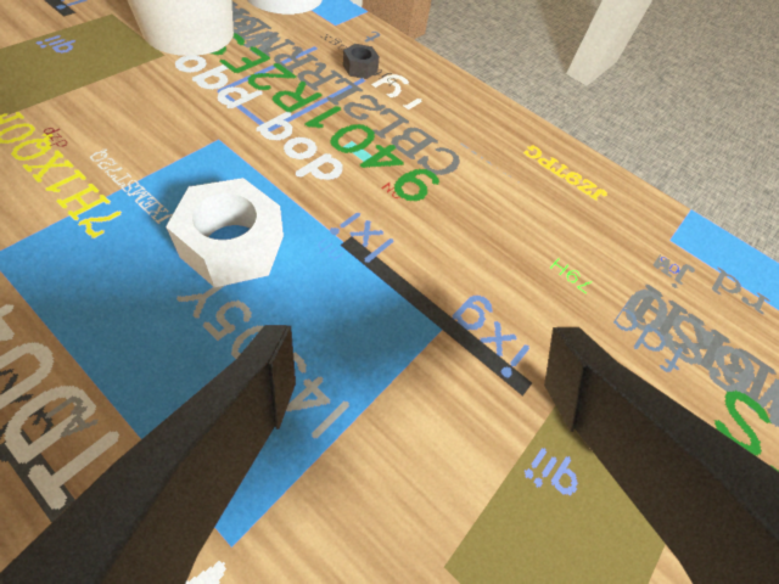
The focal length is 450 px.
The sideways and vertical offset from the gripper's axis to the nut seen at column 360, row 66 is 2.9 cm to the left and 10.6 cm up.
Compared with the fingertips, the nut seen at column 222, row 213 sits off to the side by 8.4 cm to the left.
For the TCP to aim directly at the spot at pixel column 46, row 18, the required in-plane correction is 21.6 cm to the left and 13.2 cm up.
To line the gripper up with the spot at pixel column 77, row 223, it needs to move 14.7 cm to the left.
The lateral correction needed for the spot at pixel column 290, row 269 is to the left.
